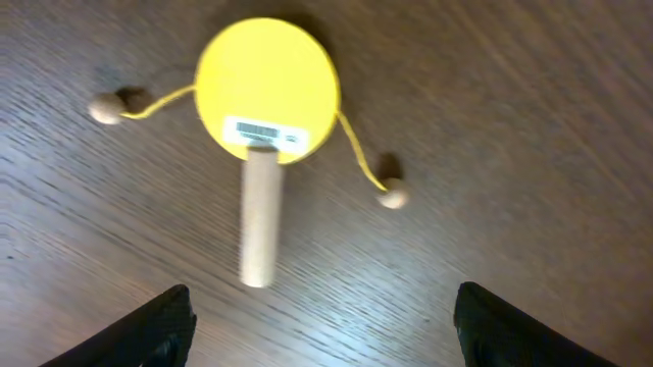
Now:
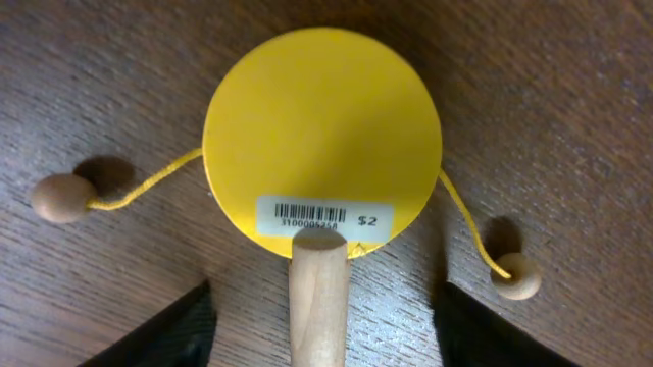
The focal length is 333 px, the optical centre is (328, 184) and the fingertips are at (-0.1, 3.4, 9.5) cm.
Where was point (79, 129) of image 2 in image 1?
[120, 67]
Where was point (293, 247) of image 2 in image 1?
[246, 152]
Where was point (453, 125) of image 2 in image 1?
[352, 85]
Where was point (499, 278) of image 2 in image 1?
[378, 191]
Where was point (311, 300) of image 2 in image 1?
[255, 187]
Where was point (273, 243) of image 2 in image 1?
[235, 148]
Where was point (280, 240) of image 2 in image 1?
[238, 146]
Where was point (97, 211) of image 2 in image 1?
[125, 122]
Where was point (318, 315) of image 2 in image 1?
[259, 198]
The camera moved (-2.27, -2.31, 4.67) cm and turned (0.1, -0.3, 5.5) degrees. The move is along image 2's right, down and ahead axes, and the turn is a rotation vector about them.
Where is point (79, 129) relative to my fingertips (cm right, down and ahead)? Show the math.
In image 1: (120, 67)
Lens distortion: small
Without the rotation = (120, 67) rotated by (-0.1, 0.3, -5.5) degrees = (112, 88)
Disparity in y = 88 - 129 = -41 px
Pixels from centre = 88 - 184 = -96 px
Depth = (focal length × move down - pixels from centre × move ahead) / disparity = (333 × (-2.31) - (-96) × 4.67) / (-41) = (-769.23 - (-448.32)) / (-41) = -320.91 / (-41) = 7.8 cm
Right of the camera = (x - centre x) × depth / focal length = (79 - 328) × 7.8 / 333 = -5.8 cm
Down from the camera = (y - centre y) × depth / focal length = (129 - 184) × 7.8 / 333 = -1.3 cm
Offset = (right, down, depth) - fingertips = (-5.8, -1.3, 7.8) - (-0.1, 3.4, 9.5) = (-5.7, -4.7, -1.7) cm
Would the fingertips close on that exact spot? no
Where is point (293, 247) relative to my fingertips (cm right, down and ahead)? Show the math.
In image 1: (246, 152)
Lens distortion: small
Without the rotation = (246, 152) rotated by (-0.1, 0.3, -5.5) degrees = (245, 161)
Disparity in y = 161 - 247 = -86 px
Pixels from centre = 161 - 184 = -23 px
Depth = (focal length × move down - pixels from centre × move ahead) / disparity = (333 × (-2.31) - (-23) × 4.67) / (-86) = (-769.23 - (-107.41)) / (-86) = -661.82 / (-86) = 7.7 cm
Right of the camera = (x - centre x) × depth / focal length = (293 - 328) × 7.7 / 333 = -0.8 cm
Down from the camera = (y - centre y) × depth / focal length = (247 - 184) × 7.7 / 333 = 1.5 cm
Offset = (right, down, depth) - fingertips = (-0.8, 1.5, 7.7) - (-0.1, 3.4, 9.5) = (-0.7, -1.9, -1.8) cm
Would the fingertips close on that exact spot? no
